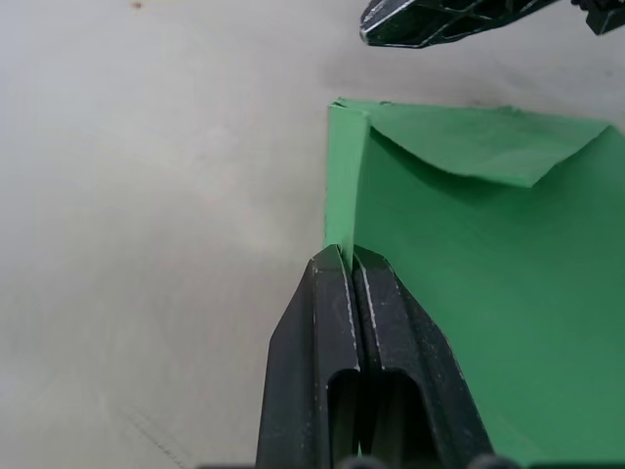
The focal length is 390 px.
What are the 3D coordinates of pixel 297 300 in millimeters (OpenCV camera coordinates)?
(-3, 12, 72)

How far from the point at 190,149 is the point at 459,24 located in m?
0.105

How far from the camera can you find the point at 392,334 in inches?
2.46

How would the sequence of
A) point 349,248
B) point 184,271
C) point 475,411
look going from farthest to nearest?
point 184,271, point 349,248, point 475,411

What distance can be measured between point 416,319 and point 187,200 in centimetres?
9.9

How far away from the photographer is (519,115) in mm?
168

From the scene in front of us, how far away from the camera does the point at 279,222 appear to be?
13.4cm

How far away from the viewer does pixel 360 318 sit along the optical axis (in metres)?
0.066

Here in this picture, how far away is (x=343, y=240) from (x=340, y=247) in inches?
0.54

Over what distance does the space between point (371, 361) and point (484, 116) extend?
0.136 metres

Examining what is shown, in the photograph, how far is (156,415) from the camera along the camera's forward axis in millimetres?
99

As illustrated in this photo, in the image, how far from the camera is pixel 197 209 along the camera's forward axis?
13.6 cm

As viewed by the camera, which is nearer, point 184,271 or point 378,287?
point 378,287

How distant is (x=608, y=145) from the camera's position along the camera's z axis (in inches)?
6.19

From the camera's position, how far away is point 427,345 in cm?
6.3

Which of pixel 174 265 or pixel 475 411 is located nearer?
pixel 475 411

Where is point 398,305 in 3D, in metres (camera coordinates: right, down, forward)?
(0.015, 0.012, 0.067)

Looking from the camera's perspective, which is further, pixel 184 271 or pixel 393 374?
pixel 184 271

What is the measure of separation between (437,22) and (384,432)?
12.2cm

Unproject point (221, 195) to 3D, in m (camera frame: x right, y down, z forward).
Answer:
(-0.033, -0.014, 0.140)

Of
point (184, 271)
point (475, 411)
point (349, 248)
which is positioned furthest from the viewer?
point (184, 271)

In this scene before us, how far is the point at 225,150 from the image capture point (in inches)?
5.92
